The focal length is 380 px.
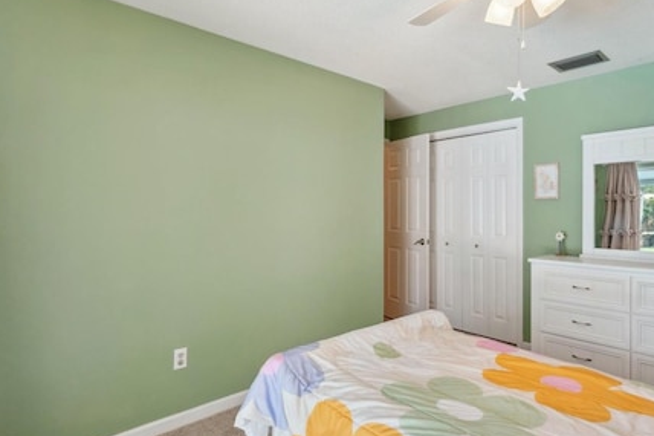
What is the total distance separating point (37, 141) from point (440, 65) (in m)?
2.46

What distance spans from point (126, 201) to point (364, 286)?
75.2 inches

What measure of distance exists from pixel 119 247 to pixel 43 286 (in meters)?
0.35

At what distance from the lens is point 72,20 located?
2094 millimetres

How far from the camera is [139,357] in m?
2.30

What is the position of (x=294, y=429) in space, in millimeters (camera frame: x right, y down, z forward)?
(-102, 771, 1440)

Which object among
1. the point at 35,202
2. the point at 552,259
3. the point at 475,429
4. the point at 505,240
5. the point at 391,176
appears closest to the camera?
the point at 475,429

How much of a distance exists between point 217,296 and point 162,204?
658mm

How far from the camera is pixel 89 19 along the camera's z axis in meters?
2.13

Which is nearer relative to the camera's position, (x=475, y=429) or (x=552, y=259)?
(x=475, y=429)

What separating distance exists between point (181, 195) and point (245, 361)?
3.83 feet

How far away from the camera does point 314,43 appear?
2510 mm

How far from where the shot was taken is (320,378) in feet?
4.86

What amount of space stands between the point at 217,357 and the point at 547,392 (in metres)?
1.96

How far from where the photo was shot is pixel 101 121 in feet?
7.11

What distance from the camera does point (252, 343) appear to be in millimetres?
2687

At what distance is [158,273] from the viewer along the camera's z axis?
2340 mm

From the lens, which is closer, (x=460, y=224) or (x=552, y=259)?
(x=552, y=259)

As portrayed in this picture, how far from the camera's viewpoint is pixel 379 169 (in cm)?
340

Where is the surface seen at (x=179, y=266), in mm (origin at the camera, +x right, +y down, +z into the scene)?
(-837, 285, 2405)

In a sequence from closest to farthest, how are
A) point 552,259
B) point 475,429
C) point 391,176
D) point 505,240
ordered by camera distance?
point 475,429 → point 552,259 → point 505,240 → point 391,176

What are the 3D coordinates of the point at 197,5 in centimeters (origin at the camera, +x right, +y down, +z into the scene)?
(-67, -116, 215)

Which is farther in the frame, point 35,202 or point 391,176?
point 391,176
